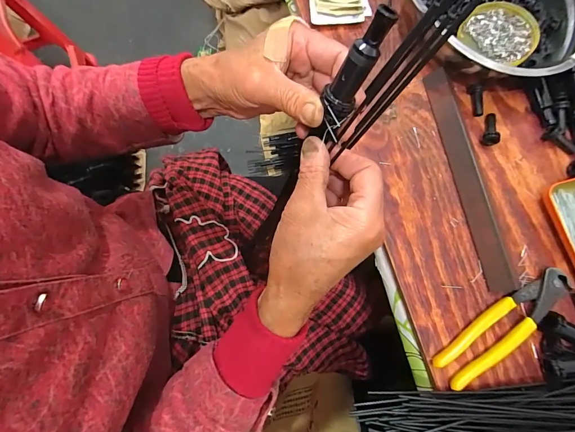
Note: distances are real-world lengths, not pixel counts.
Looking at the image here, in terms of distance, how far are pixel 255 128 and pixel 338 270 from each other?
110.2cm

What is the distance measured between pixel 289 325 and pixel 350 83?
0.167 metres

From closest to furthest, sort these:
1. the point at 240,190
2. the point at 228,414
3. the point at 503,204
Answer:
1. the point at 228,414
2. the point at 503,204
3. the point at 240,190

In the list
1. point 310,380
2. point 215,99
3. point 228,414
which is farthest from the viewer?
point 310,380

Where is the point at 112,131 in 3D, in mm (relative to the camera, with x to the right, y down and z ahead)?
(-172, -83, 321)

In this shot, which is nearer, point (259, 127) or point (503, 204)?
point (503, 204)

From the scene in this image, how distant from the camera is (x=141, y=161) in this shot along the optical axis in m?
1.214

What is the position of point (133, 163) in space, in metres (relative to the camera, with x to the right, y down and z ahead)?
(-0.577, -0.197, 1.216)

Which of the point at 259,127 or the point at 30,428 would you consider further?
the point at 259,127

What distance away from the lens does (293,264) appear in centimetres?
21.9

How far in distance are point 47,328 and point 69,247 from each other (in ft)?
0.212

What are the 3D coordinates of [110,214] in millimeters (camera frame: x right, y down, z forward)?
(-225, -2, 415)

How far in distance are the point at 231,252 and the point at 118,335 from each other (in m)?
0.223

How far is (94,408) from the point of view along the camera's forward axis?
206 mm

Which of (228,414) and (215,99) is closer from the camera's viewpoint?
(228,414)

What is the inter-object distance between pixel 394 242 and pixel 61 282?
307mm

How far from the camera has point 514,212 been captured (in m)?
0.372

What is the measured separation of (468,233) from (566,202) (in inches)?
4.70

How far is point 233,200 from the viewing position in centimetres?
53.6

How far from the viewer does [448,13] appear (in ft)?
1.376

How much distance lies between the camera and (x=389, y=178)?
0.382 meters

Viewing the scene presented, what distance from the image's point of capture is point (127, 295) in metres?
0.281

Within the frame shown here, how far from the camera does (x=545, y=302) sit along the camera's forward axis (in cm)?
33.6
